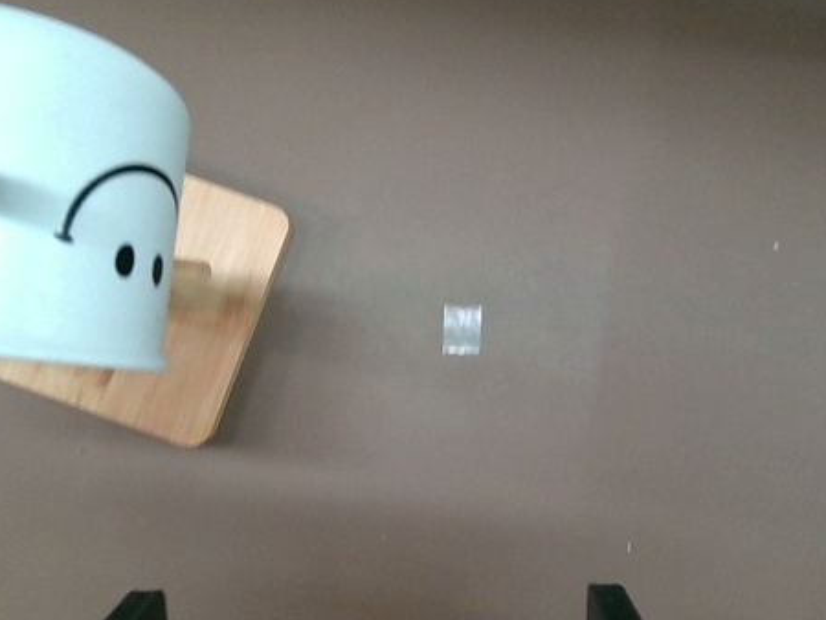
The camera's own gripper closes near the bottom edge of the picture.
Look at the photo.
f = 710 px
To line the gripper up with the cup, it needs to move 91 mm to the left.
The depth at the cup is 170 mm.
